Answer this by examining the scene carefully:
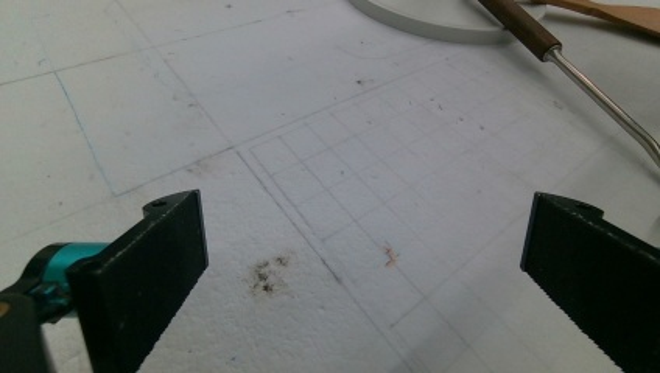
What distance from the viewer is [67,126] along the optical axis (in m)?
0.19

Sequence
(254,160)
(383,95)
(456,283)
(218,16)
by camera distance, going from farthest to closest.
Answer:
(218,16), (383,95), (254,160), (456,283)

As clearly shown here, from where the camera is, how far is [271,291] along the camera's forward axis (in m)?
0.14

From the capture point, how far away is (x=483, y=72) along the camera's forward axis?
265 mm

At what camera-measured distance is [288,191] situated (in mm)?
175

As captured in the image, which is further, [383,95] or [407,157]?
[383,95]

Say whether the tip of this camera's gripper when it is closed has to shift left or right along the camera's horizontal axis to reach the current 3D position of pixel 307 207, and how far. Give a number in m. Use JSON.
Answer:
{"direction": "left", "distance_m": 0.021}

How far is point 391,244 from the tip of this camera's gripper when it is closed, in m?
0.06

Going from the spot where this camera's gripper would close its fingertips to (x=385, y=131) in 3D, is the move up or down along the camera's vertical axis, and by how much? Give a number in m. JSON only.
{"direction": "up", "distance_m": 0.042}

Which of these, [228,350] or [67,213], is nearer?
[228,350]

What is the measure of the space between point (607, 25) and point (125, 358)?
1.540 feet

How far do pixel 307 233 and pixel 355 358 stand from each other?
0.189ft

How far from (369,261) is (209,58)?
0.626 feet

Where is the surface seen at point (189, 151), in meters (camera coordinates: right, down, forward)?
(-0.078, -0.019, 0.187)

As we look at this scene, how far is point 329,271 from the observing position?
0.490 feet

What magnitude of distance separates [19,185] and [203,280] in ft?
0.36

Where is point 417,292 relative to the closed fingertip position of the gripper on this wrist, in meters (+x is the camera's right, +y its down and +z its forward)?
(0.028, 0.039, 0.033)

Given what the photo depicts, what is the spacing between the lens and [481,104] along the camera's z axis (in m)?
0.24

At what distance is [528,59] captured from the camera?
284mm

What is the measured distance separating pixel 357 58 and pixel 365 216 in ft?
0.48

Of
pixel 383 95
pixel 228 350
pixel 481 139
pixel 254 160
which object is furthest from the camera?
pixel 383 95

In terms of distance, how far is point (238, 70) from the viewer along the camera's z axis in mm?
239

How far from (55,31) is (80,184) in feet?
0.54

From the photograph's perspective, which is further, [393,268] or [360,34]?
[360,34]

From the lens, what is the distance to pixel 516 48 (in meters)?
0.29

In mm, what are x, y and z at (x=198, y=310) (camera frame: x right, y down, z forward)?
(-53, 49, 134)

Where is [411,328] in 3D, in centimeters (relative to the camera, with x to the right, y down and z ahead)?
(3.3, 5.8, 13.7)
